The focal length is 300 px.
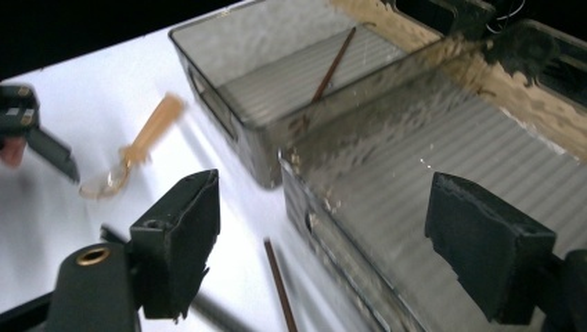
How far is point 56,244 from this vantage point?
0.235 metres

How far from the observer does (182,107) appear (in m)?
0.318

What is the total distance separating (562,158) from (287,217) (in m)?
0.246

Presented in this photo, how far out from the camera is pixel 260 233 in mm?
233

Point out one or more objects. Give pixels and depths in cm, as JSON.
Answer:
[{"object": "wooden-handled spoon", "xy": [132, 155], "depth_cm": 27.5}, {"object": "brown chopstick", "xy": [332, 67], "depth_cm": 34.3}]

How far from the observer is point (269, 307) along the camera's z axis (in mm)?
201

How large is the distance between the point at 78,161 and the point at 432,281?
0.320 meters

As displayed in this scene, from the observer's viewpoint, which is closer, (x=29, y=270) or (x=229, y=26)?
(x=29, y=270)

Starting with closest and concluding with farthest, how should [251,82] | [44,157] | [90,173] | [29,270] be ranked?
[44,157] < [29,270] < [90,173] < [251,82]

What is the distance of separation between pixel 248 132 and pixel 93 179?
0.171m

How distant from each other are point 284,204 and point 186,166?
0.099 m

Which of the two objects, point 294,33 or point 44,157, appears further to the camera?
point 294,33

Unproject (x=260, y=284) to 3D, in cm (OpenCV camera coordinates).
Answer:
(-2.3, 8.3, 21.0)

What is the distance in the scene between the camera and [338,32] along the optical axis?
388 millimetres

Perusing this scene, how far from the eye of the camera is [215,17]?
0.935 ft

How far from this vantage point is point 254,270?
21.6cm

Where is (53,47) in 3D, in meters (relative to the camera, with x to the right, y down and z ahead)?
(-0.328, -0.162, 0.408)

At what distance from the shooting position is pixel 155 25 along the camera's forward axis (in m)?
0.446
